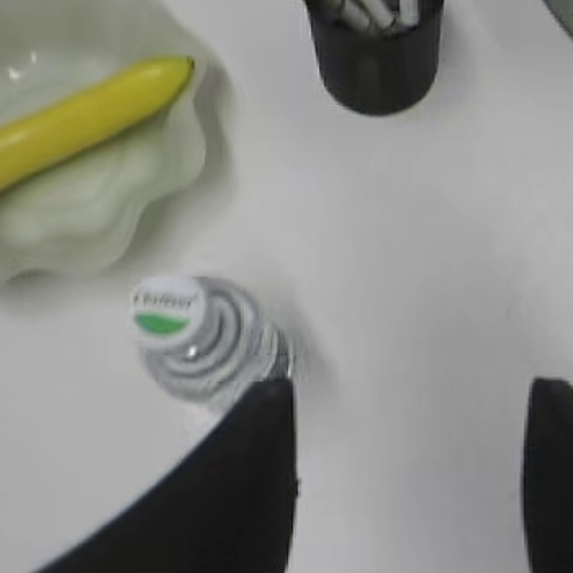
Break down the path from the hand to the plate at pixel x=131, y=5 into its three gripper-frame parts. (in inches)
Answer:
left: 6.5, up: 0.7, forward: 16.0
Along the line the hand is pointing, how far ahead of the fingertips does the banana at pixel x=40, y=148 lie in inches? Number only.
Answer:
14.2
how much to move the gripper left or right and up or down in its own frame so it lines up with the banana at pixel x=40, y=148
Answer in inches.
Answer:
left: 8.4, down: 2.4
